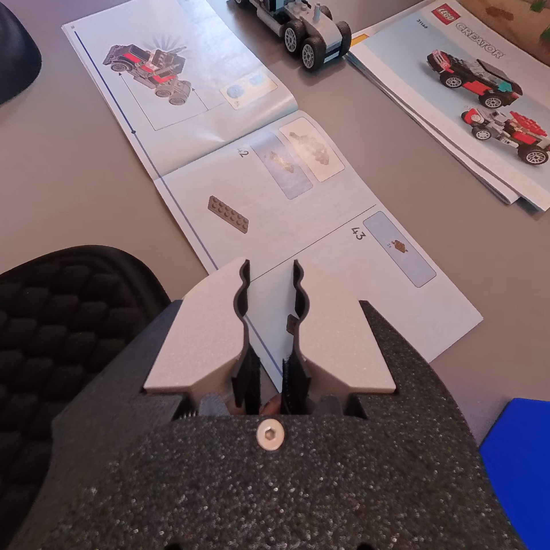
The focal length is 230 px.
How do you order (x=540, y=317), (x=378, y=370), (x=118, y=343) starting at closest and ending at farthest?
(x=378, y=370)
(x=118, y=343)
(x=540, y=317)

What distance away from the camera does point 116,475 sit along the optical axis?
4.4 cm

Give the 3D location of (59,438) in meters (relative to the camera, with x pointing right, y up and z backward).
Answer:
(-0.095, -0.072, -0.102)

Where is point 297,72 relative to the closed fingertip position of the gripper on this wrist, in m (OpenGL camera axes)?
(0.021, 0.163, -0.051)

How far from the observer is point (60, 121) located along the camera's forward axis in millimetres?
179

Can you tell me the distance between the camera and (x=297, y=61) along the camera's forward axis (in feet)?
0.655

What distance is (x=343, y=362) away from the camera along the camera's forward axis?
7.1 centimetres

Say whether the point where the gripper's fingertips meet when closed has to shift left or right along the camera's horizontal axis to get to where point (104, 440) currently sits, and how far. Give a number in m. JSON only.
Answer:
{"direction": "left", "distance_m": 0.036}

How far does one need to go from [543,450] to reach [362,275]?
0.103m

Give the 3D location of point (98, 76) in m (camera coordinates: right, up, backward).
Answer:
(-0.147, 0.166, -0.192)

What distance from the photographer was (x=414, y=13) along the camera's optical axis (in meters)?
0.212

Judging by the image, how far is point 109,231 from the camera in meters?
0.154

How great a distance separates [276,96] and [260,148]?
5.4cm

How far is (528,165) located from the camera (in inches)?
6.56

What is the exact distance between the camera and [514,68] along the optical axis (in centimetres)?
19.6

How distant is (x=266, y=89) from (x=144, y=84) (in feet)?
0.330

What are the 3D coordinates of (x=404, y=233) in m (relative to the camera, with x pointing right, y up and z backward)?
(0.087, 0.028, -0.155)

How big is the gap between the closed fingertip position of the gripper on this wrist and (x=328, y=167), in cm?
8.5

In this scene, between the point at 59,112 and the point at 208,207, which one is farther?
the point at 59,112

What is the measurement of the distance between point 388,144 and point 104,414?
22.0cm

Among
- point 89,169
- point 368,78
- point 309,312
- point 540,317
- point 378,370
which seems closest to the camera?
point 378,370

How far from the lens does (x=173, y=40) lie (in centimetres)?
20.5

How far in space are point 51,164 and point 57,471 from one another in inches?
8.18

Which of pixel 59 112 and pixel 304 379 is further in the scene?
pixel 59 112

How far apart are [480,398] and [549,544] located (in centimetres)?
6.4

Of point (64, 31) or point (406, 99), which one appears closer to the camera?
point (406, 99)

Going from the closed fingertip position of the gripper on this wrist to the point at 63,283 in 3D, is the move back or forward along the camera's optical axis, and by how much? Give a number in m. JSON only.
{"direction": "back", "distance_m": 0.021}
